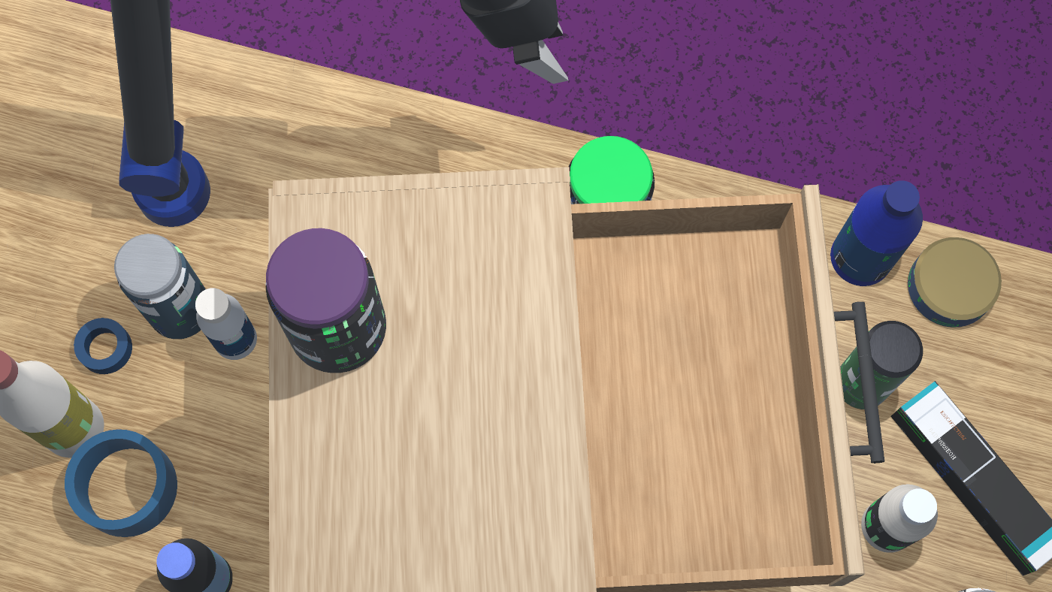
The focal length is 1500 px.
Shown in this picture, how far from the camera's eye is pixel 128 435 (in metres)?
1.397

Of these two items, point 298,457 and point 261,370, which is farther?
point 261,370

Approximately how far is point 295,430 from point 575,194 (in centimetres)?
40.4

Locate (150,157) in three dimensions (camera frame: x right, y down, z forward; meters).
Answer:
(-0.344, -0.127, 1.373)

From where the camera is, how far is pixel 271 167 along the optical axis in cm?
152.9

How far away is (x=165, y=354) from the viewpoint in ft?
4.823

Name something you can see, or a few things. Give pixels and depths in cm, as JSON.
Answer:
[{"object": "can", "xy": [954, 282], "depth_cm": 146.0}, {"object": "box", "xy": [977, 478], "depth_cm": 139.8}]

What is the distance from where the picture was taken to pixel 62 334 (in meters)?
1.475

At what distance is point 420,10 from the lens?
247.3 cm

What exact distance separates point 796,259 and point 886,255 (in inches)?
8.18

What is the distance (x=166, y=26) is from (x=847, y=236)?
662mm

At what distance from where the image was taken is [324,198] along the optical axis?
120.3cm

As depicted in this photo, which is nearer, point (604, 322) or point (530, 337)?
point (530, 337)

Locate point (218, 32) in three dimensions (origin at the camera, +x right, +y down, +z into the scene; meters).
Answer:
(-0.505, -0.432, 2.459)

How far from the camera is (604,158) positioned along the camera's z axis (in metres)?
1.427

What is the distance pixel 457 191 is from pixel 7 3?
659 millimetres

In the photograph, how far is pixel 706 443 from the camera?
1.239 m

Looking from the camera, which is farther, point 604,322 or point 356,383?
point 604,322
